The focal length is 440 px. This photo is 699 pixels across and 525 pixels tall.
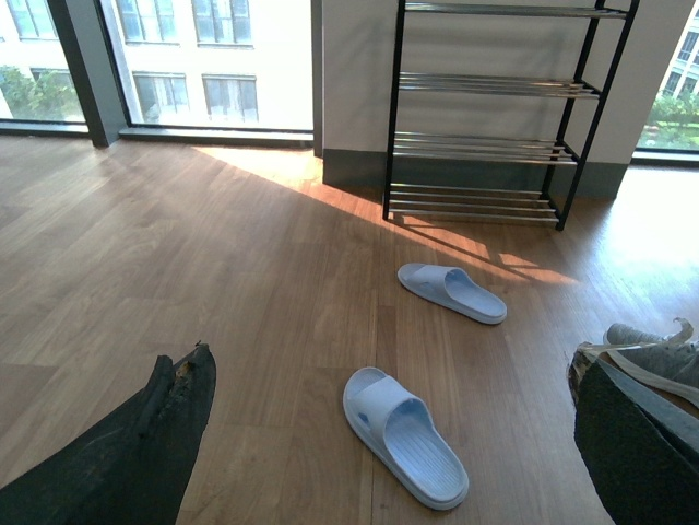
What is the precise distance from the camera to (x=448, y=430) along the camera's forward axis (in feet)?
2.201

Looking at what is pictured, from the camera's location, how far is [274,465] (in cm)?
62.7

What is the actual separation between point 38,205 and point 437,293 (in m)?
1.200

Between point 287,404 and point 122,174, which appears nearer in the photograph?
point 287,404

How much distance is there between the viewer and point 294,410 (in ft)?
2.302

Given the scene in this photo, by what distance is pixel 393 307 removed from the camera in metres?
0.906

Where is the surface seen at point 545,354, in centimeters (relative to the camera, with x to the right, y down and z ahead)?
(36.5, 16.0, 80.5)

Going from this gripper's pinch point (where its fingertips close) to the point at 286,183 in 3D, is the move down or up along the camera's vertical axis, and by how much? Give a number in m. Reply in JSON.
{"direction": "up", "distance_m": 0.302}

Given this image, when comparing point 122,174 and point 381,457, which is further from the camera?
point 122,174

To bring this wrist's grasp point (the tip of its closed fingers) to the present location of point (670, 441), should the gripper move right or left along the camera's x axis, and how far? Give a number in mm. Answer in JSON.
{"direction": "right", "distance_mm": 44}

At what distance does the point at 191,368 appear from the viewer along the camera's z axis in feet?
0.288

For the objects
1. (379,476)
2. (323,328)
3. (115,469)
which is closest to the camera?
(115,469)

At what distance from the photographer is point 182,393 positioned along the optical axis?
8.3 centimetres

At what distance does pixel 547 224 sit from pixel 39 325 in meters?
1.247

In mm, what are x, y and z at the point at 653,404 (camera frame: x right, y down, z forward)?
(56, 25, 79)

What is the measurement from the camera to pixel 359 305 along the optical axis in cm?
91.2

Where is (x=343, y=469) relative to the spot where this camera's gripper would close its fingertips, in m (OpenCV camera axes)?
(-0.017, 0.268, 0.524)

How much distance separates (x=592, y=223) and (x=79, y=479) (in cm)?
138.7

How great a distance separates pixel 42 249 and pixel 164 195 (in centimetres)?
38.4

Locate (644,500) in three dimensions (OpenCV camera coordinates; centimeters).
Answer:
(5.2, 4.0, 7.5)

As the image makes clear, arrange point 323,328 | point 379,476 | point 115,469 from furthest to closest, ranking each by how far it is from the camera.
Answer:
point 323,328, point 379,476, point 115,469

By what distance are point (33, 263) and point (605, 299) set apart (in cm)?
132.2

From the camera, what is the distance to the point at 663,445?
0.072 metres

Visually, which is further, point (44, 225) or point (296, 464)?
point (44, 225)

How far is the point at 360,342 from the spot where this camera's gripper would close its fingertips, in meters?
0.734

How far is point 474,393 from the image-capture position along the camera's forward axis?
2.402 feet

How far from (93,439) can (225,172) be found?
1540 millimetres
